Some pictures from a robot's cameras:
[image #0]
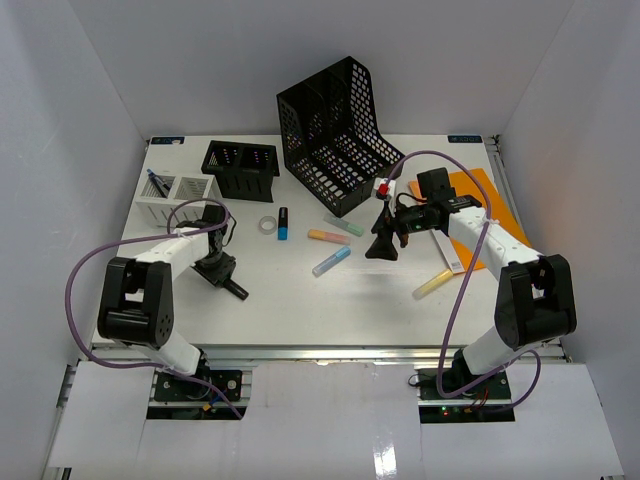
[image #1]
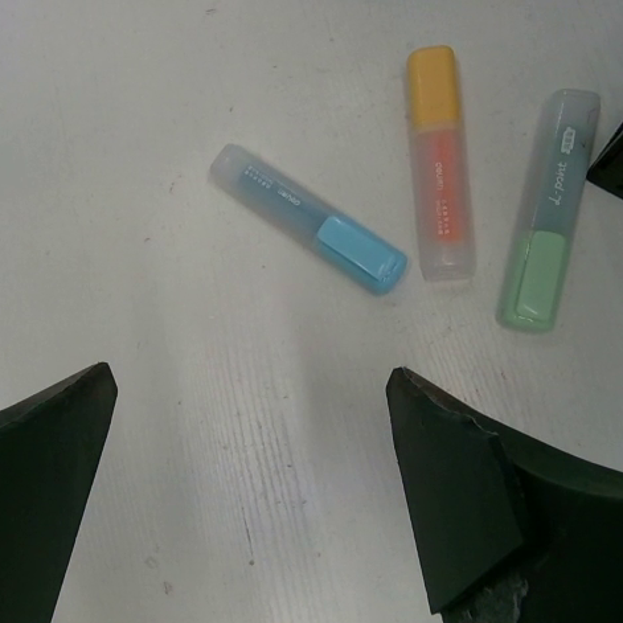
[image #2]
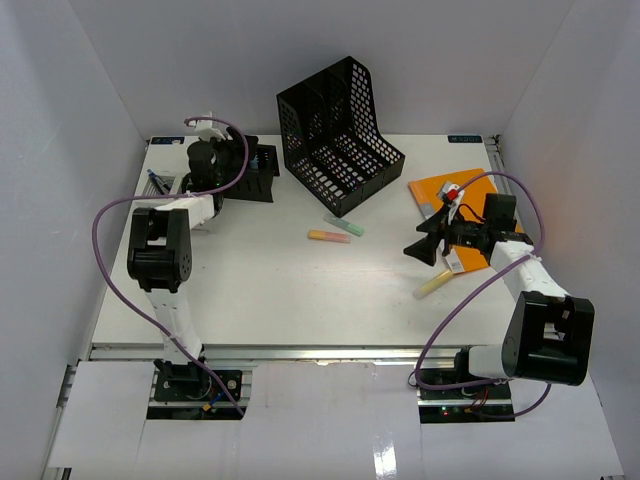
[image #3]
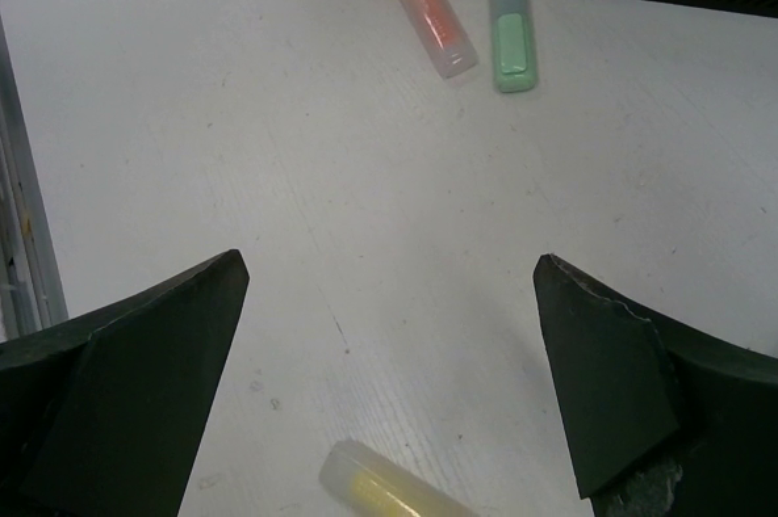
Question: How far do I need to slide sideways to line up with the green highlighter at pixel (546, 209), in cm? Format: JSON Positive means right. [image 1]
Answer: {"right_cm": 13.4}

